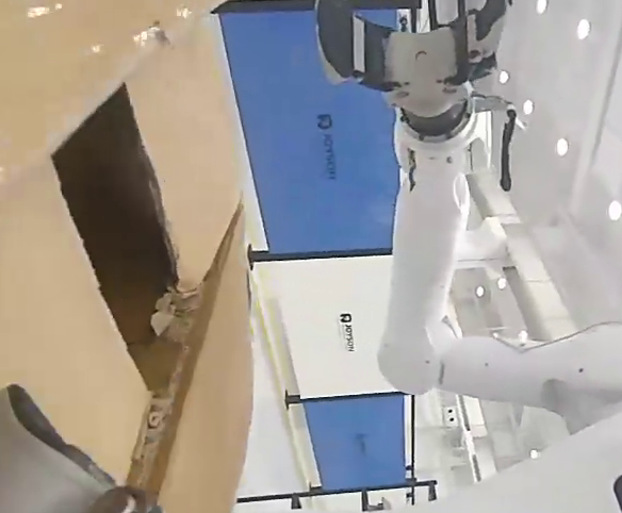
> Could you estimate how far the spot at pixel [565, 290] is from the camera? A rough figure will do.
Around 622 centimetres.
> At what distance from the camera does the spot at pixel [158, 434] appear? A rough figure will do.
Around 19 centimetres.
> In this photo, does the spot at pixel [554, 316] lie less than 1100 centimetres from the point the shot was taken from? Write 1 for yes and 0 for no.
1
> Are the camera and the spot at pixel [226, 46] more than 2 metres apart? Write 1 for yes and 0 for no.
1
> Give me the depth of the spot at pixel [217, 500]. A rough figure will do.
Around 25 centimetres.
